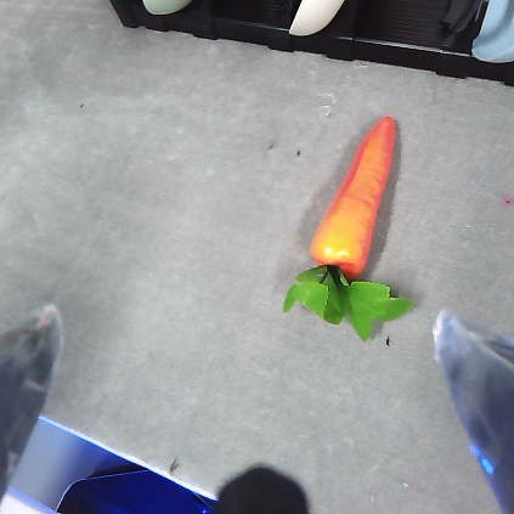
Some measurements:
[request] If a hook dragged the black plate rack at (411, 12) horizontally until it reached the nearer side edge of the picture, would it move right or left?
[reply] right
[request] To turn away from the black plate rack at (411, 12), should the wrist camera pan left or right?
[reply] left
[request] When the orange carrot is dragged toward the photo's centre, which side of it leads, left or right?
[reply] left
